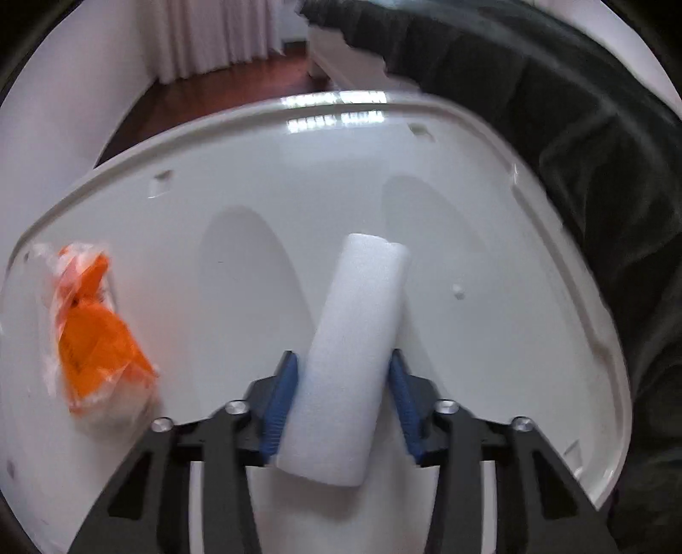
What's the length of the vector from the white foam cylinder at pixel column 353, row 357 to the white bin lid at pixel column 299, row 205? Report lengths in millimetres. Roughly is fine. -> Roughly 100 mm.
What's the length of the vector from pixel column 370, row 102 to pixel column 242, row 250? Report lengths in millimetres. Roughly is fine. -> Roughly 189 mm.
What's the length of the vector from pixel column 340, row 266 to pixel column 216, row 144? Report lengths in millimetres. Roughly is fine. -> Roughly 165 mm.
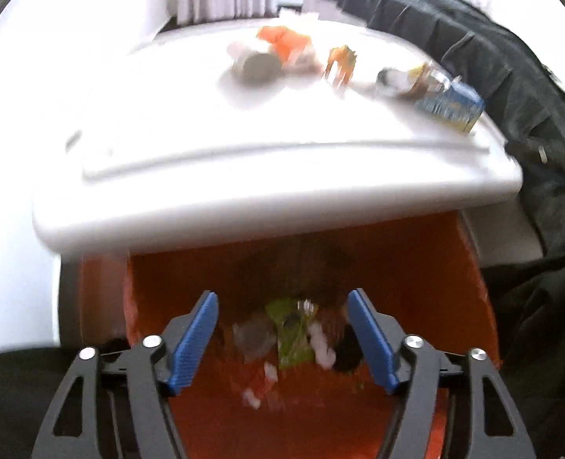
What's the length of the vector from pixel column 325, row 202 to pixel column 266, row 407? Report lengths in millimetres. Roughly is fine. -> Roughly 391 mm.
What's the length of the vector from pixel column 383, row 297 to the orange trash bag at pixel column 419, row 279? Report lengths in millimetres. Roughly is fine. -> Roughly 104 mm.
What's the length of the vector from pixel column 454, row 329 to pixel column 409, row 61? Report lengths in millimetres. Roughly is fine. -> Roughly 462 mm.
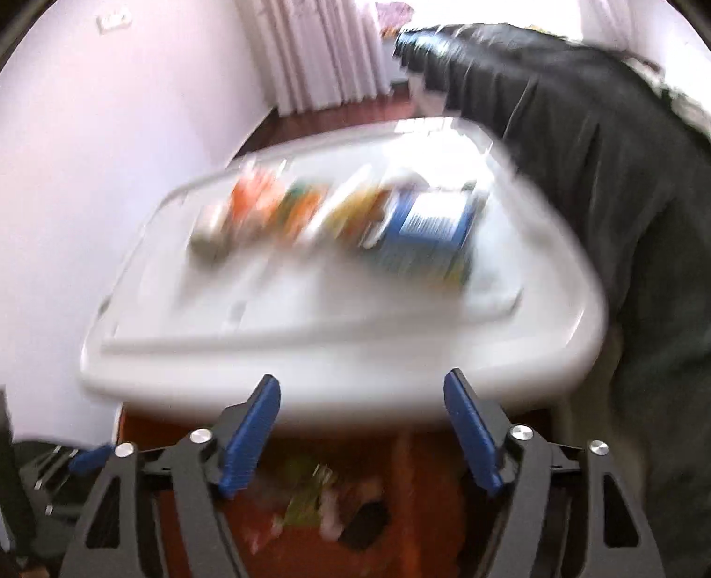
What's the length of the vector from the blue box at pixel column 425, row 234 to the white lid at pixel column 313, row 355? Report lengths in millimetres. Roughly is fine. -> Roughly 117 mm.
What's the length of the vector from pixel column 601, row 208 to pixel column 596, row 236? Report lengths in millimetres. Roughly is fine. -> Roughly 27 mm.
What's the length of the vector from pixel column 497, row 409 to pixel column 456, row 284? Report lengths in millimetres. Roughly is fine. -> Roughly 135 mm.
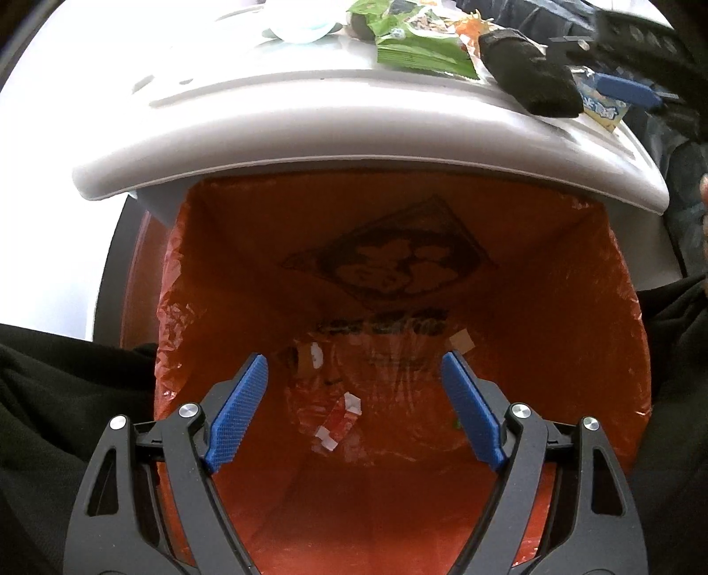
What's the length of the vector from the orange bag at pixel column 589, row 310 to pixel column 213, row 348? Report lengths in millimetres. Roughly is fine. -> Roughly 318 mm.
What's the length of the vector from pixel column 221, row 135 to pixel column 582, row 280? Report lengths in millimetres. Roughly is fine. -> Roughly 309 mm.
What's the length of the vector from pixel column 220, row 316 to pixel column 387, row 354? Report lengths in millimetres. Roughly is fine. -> Roughly 268 mm.
